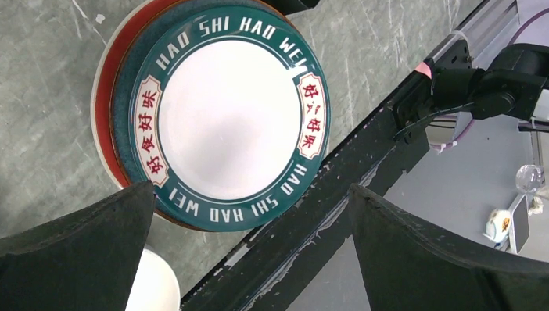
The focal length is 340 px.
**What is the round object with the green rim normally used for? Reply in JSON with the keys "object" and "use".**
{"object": "plate", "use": "serving or holding food"}

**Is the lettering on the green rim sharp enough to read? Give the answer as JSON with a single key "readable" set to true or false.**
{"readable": true}

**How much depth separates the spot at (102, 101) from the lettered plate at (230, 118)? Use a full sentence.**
The additional distance from the camera to the lettered plate at (230, 118), beyond the spot at (102, 101), is 70 millimeters.

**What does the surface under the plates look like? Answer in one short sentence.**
It is a grey surface with a mottled, stone-like pattern and pale streaks.

